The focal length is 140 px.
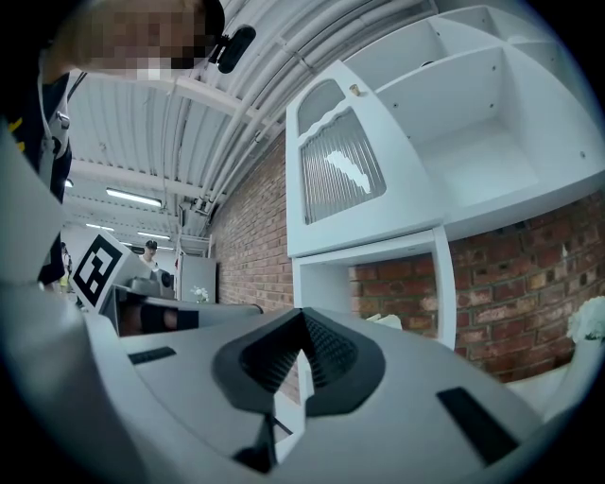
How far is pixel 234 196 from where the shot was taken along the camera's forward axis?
76.43 inches

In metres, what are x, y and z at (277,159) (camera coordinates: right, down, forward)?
(-0.225, -0.708, 1.169)

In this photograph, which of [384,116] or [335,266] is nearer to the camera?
[384,116]

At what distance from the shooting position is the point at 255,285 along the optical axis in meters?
1.096

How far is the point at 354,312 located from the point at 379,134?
1.863 feet

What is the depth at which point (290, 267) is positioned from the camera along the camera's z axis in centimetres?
82.3

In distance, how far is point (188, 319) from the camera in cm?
8.0

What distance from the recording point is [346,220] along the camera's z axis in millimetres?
231

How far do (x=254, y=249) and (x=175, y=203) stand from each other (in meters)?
3.336

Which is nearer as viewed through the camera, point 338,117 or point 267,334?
point 267,334

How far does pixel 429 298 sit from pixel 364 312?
0.234 m

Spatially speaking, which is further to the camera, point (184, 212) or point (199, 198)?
point (184, 212)

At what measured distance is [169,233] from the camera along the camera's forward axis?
10.720ft

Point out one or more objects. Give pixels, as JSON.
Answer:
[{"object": "pack", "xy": [384, 323]}]

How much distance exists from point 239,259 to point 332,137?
1.418m

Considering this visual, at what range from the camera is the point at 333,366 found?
6.7 centimetres

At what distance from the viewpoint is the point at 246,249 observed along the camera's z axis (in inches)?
52.01

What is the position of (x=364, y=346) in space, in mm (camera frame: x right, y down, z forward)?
(28, 50, 53)
